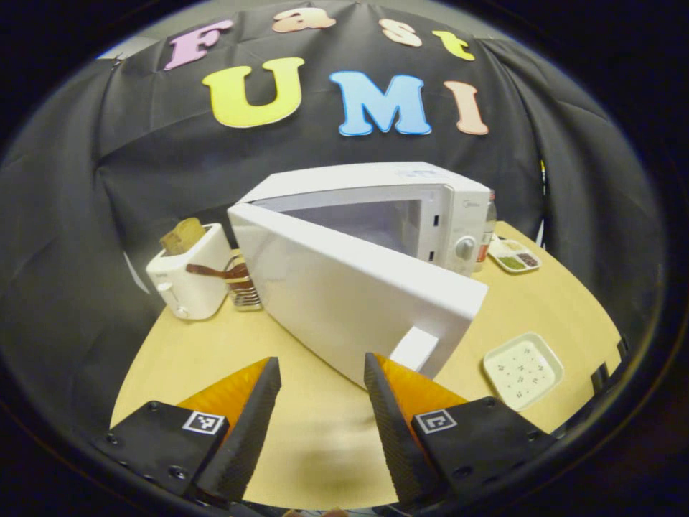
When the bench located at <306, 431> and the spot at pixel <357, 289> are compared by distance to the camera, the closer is the spot at pixel <357, 289>.
